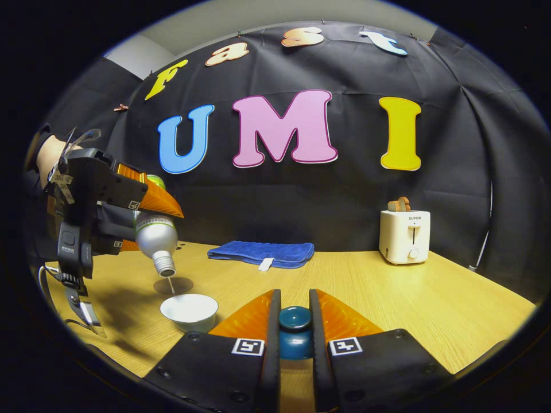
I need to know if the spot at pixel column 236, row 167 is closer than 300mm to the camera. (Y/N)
N
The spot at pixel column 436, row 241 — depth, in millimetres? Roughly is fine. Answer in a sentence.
The camera depth at the spot at pixel column 436, row 241 is 477mm.
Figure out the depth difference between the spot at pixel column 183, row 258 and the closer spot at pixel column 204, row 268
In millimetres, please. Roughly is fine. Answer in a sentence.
Compared with the spot at pixel column 204, row 268, the spot at pixel column 183, row 258 is farther from the lens by 95mm.
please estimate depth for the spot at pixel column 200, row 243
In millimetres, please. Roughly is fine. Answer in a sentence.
The depth of the spot at pixel column 200, row 243 is 807mm.
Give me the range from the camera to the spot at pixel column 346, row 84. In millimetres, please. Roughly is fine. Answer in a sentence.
The camera sees the spot at pixel column 346, row 84 at a depth of 485mm.
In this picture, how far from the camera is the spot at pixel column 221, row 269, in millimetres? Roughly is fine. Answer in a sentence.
From the viewpoint of this photo, the spot at pixel column 221, row 269 is 483mm away.
